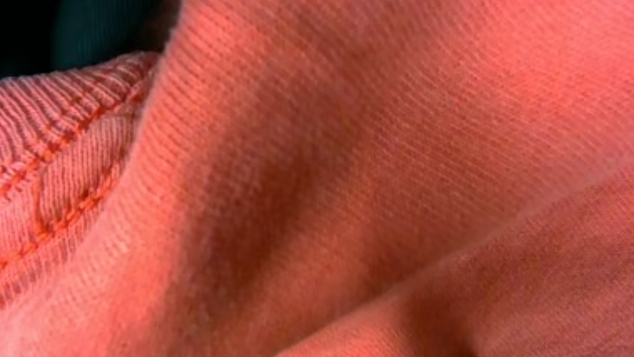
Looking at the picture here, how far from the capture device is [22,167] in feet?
0.224

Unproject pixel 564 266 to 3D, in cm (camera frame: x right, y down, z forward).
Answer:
(4.0, 1.4, 8.6)

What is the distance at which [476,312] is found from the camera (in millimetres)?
90

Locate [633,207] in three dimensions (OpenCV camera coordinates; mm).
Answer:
(49, 5, 83)

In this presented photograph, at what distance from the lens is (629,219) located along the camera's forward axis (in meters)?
0.084

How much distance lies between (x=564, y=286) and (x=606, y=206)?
1.4cm

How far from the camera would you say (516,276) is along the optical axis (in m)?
0.088

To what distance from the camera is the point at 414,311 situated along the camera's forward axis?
90mm

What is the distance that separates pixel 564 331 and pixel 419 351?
0.080 feet

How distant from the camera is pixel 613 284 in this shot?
8.6cm

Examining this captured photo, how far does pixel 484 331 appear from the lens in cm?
9.1

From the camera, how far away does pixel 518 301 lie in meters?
0.089

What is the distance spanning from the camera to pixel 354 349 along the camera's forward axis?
0.297ft

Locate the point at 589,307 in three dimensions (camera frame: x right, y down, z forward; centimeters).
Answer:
(4.5, 2.1, 8.8)

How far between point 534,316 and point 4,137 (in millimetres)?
84
